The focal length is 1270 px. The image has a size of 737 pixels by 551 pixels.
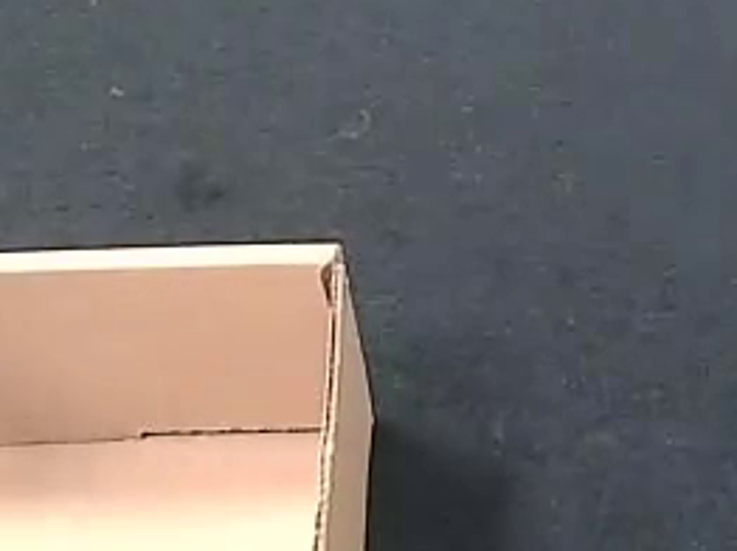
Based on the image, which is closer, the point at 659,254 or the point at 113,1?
the point at 659,254

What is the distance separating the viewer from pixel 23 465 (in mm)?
285

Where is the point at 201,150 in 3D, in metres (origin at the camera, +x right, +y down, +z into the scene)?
(-0.041, -0.031, 0.334)

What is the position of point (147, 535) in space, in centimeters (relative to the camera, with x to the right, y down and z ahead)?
(-4.6, 5.4, 26.8)

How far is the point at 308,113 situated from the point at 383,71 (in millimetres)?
24

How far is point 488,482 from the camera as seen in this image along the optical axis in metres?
0.254

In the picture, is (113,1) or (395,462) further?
(113,1)

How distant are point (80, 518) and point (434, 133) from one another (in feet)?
0.417

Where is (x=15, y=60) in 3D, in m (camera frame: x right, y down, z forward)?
(-0.094, -0.057, 0.370)

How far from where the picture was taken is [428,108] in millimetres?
332

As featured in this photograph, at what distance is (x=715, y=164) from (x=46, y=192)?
0.164 m

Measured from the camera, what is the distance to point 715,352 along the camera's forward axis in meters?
0.266

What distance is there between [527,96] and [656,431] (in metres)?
0.108

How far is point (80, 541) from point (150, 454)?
0.89 inches

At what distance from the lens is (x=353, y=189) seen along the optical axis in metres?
0.317

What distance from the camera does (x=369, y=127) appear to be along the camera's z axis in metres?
0.331

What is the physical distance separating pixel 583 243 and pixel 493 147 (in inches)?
1.57

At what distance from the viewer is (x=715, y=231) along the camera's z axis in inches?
11.38

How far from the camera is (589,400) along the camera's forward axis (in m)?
0.263

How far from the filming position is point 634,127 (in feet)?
1.037
